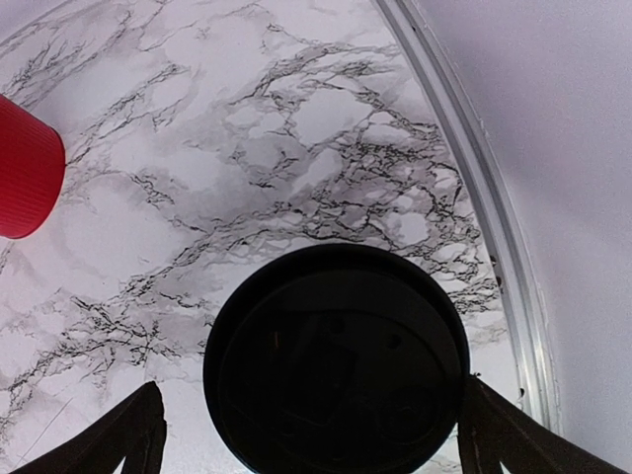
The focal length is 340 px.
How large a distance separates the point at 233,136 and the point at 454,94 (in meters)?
0.190

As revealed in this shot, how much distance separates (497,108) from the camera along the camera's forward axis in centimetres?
23.8

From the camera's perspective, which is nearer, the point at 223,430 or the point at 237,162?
the point at 223,430

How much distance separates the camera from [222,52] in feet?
0.794

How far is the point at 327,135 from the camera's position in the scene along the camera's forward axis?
22.9cm

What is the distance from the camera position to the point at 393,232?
21.9cm

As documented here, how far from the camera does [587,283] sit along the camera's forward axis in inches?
7.23

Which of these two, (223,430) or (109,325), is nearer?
(223,430)

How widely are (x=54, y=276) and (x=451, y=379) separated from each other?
0.272 meters

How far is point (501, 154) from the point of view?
248 mm

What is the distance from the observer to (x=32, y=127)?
0.632 feet

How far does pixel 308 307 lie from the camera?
0.093 meters

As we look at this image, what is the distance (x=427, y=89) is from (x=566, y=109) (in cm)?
10.9

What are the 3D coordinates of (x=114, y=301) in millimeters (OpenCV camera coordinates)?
(-137, 48, 212)

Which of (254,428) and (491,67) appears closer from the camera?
(254,428)

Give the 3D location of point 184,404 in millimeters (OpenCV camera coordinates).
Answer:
(-84, 115, 201)

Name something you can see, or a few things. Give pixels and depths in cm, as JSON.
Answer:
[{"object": "black lid", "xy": [335, 365], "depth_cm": 9.1}]

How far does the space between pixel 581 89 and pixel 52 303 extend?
0.402 m
